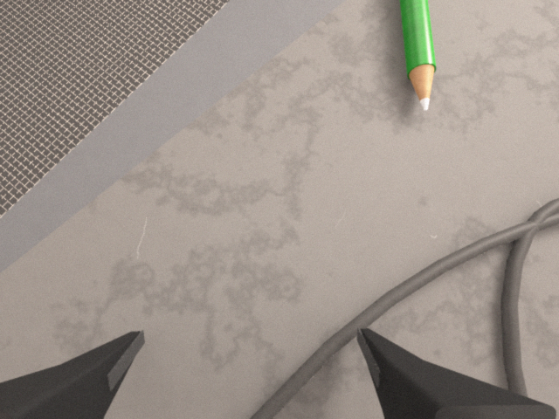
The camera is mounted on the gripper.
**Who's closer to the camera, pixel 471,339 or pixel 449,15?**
Pixel 471,339

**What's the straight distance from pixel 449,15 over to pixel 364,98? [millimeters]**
73 millimetres

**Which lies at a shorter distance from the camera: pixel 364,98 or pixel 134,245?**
Pixel 134,245

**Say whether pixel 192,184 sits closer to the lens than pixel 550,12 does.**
Yes

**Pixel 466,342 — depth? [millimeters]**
115 millimetres

